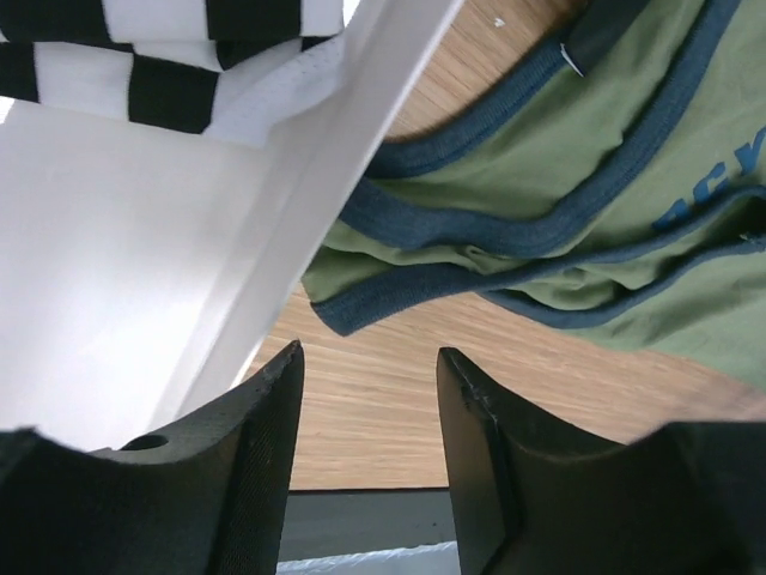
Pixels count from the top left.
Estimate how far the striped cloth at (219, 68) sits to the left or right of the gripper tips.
Should be 0.035 meters left.

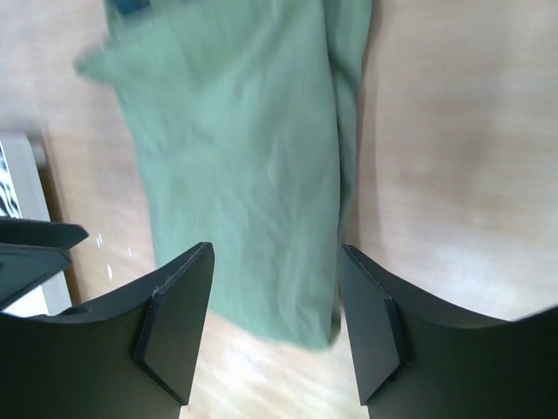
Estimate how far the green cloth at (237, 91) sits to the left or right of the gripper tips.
Should be 0.025 meters left.

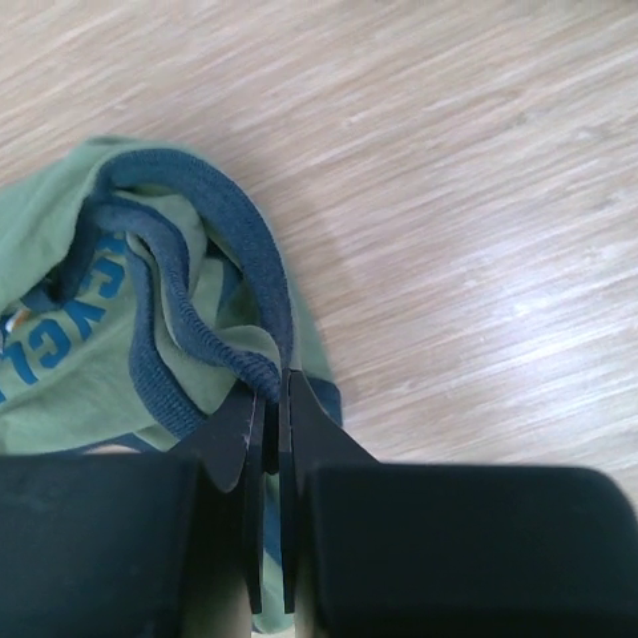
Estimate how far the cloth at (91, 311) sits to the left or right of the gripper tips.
Should be 0.098 meters left.

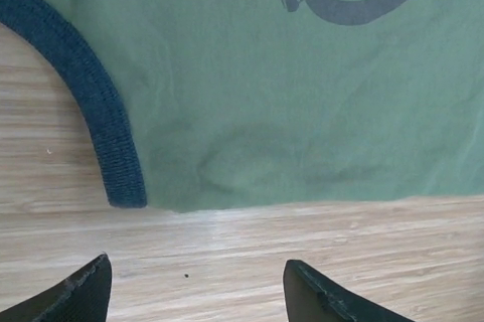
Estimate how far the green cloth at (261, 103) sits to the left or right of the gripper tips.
Should be 0.031 meters right.

